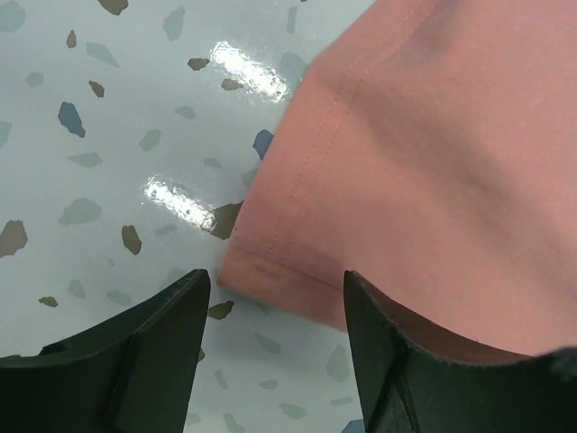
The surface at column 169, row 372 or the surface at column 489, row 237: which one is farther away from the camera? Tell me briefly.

Farther: the surface at column 489, row 237

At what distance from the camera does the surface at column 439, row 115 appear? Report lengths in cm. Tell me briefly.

15.2 centimetres or so.

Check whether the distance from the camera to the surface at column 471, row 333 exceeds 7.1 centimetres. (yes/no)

Yes.

